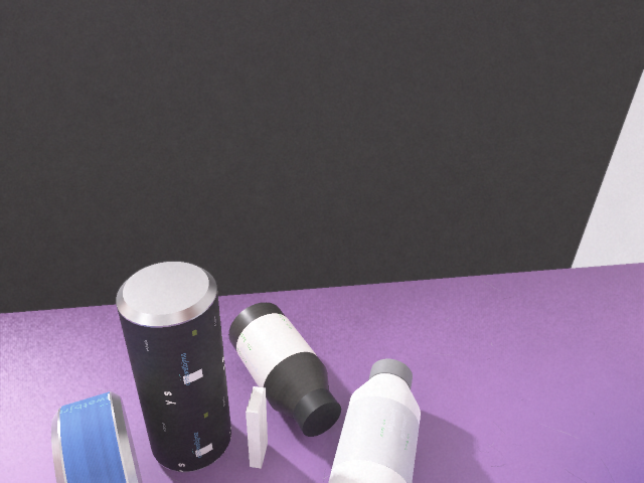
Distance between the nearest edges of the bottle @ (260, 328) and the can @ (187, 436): 26 millimeters
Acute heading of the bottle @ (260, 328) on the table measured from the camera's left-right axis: 59 deg
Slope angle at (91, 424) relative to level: 1 deg
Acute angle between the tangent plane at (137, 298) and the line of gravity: 90 deg
